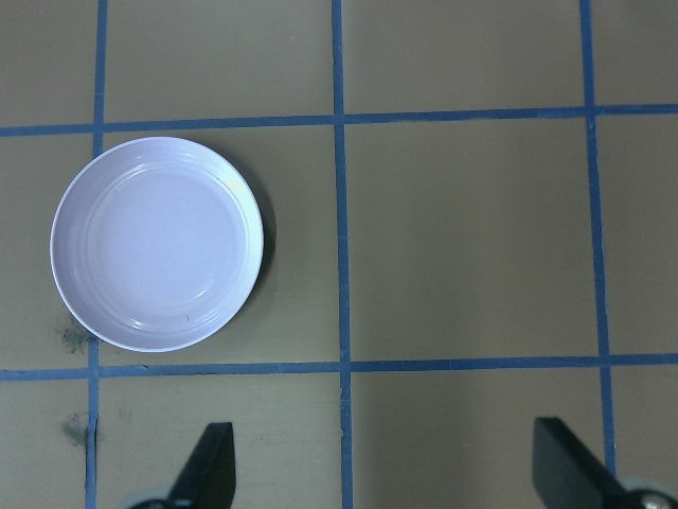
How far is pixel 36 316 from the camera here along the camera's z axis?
1.543ft

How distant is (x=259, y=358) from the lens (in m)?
0.460

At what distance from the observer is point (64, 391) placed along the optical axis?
46.3 centimetres

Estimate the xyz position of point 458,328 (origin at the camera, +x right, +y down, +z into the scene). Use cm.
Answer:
(10.5, 7.1, 45.6)

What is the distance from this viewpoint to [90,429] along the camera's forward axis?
1.506 feet

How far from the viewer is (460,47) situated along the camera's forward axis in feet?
1.572

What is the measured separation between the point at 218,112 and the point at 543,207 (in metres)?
0.327

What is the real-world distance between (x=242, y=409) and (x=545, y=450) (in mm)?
366

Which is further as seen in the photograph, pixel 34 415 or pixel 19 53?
pixel 19 53

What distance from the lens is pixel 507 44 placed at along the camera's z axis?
478mm

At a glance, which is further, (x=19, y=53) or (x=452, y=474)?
(x=19, y=53)

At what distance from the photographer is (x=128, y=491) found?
453mm

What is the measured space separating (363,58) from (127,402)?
0.400 meters

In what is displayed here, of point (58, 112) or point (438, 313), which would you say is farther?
point (58, 112)

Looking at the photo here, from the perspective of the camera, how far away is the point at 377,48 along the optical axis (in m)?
0.482

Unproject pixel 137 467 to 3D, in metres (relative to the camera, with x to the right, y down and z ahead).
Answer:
(-0.193, 0.201, 0.455)

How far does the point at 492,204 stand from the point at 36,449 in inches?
19.26

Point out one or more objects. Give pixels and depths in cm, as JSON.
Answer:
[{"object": "lavender plate", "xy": [157, 242], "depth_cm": 46.9}]
